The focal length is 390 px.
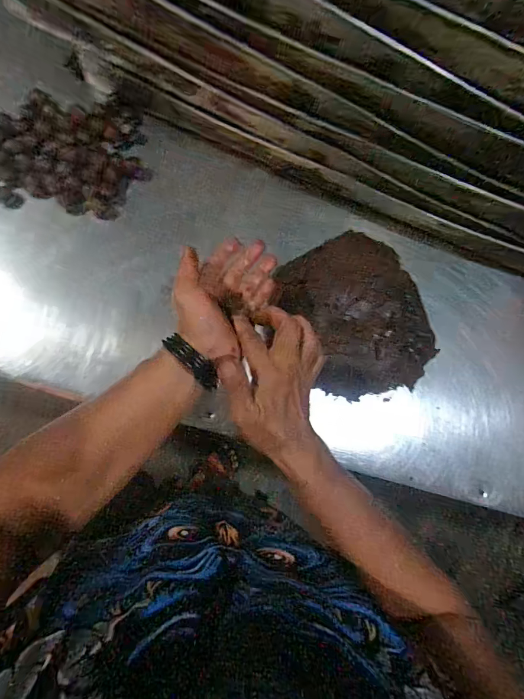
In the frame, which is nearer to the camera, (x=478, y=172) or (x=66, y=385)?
(x=66, y=385)

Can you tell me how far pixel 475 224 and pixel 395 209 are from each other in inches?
4.67

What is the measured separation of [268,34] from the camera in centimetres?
52.4

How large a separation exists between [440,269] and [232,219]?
337 mm

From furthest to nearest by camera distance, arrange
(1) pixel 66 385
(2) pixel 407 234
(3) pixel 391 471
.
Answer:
(2) pixel 407 234 > (3) pixel 391 471 > (1) pixel 66 385

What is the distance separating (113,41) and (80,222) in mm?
236

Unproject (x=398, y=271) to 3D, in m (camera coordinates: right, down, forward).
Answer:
(0.182, -0.104, 0.515)

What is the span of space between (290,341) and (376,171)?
395 mm

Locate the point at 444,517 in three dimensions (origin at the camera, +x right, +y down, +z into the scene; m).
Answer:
(0.160, 0.148, 0.340)

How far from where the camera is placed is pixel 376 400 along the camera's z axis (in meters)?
0.545

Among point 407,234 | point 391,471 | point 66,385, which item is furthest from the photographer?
point 407,234

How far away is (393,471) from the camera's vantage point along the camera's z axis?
533mm

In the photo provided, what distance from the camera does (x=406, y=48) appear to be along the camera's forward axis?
0.504 m

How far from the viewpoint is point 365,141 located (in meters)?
0.584

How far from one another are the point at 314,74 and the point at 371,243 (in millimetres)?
269

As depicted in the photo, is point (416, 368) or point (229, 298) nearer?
point (229, 298)

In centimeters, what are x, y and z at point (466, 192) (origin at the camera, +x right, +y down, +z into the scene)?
(29.7, -22.8, 56.2)

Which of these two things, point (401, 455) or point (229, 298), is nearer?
point (229, 298)

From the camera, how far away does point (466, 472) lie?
556 mm

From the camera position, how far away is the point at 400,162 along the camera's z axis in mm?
582

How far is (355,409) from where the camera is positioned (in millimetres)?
540

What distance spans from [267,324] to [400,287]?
23.9 centimetres

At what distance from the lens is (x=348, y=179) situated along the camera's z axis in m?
0.617
